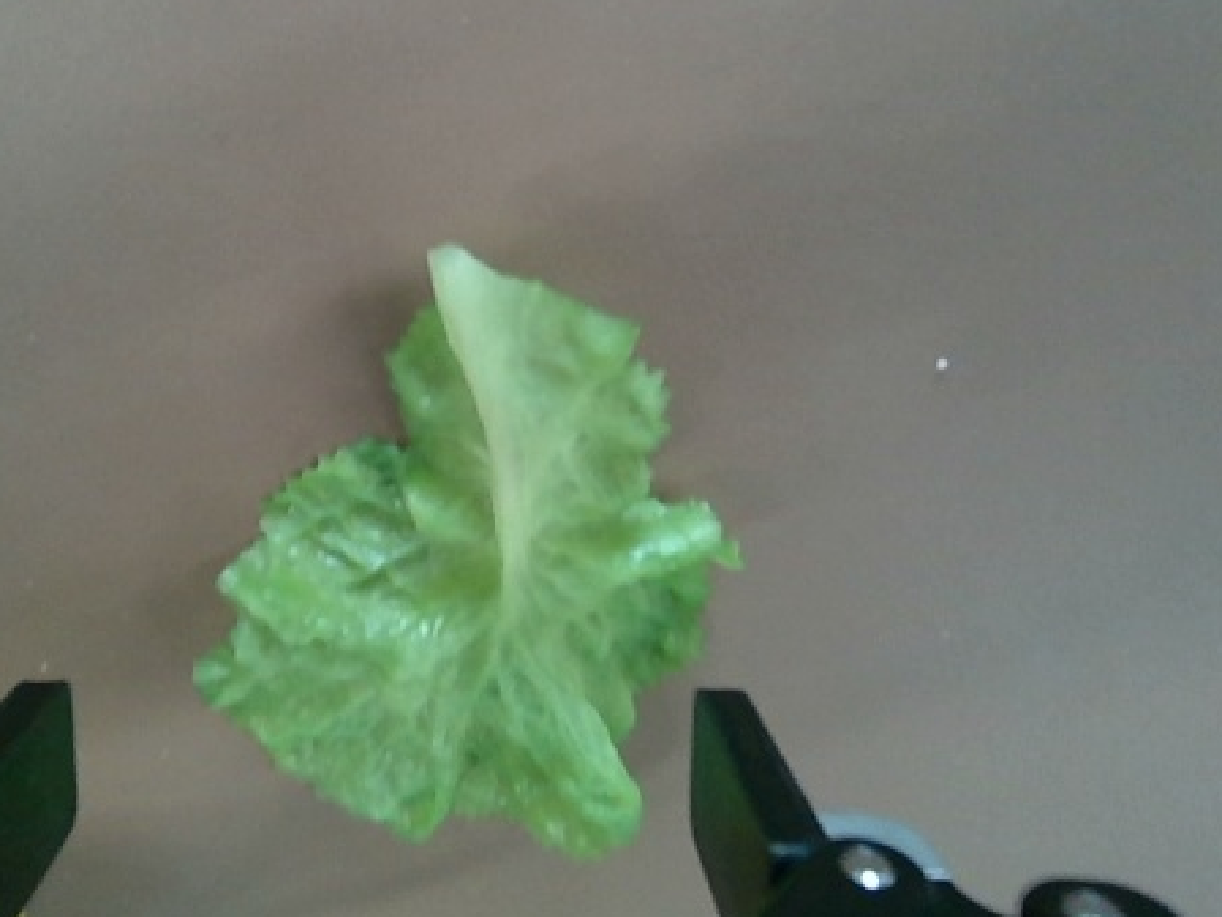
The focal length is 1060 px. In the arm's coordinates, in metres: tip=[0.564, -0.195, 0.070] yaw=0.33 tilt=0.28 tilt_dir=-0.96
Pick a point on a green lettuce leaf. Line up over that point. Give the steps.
Green lettuce leaf: pixel (464, 597)
Going straight down, the gripper lands at: (381, 485)
Gap right in the picture ≈ 0.017 m
Gap up in the picture ≈ -0.023 m
Picture right, in the arm's axes = (cos(yaw), sin(yaw)) = (cos(0.33), sin(0.33)) = (0.946, 0.324)
Picture up, in the arm's axes = (-sin(yaw), cos(yaw)) = (-0.324, 0.946)
Move = gap right × picture right + gap up × picture up = 0.017 × (0.946, 0.324) + (-0.023) × (-0.324, 0.946) = (0.024, -0.016) m
Target = tip + move = (0.564, -0.195) + (0.024, -0.016) = (0.588, -0.211) m
Length of the move = √(0.024² + (-0.016)²) = 0.029 m
Lined up already (within 0.02 m)? 0.029 ≥ 0.02, so no
